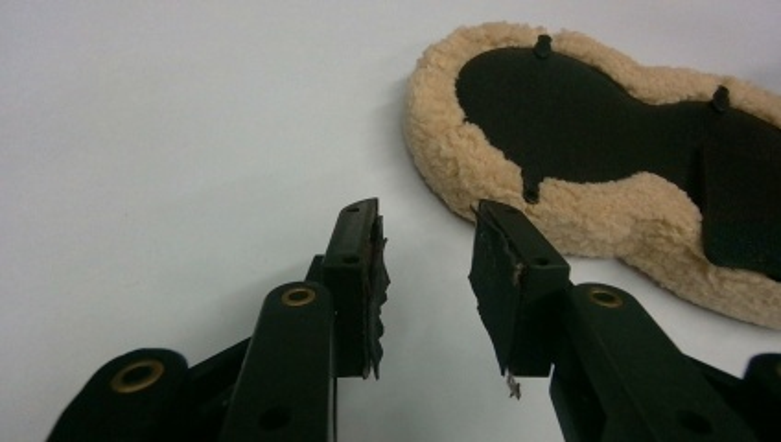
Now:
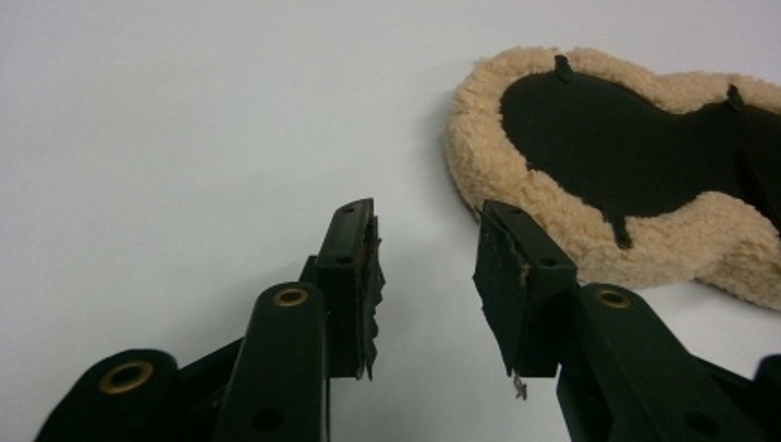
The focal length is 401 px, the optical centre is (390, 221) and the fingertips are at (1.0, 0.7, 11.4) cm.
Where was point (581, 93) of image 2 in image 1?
[555, 72]
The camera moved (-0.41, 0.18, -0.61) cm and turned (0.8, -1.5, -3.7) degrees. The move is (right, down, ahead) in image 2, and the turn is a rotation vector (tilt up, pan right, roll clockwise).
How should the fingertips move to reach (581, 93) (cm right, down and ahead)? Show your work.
Match in image 1: (555, 72)
Lens distortion: small
Corrected for the turn = (555, 72) rotated by (-0.8, 1.5, 3.7) degrees = (576, 88)
Shift in x = 576 - 581 = -5 px, too small to triangulate
Depth ~ 18.9 cm
Right of the camera = (x - centre x) * depth / focal length = (581 - 390) * 18.9 / 401 = 9.0 cm
Down from the camera = (y - centre y) * depth / focal length = (93 - 221) * 18.9 / 401 = -6.0 cm
Offset = (right, down, depth) - fingertips = (9.0, -6.0, 18.9) - (1.0, 0.7, 11.4) = (8.0, -6.7, 7.5) cm
Would the fingertips close on that exact spot? no
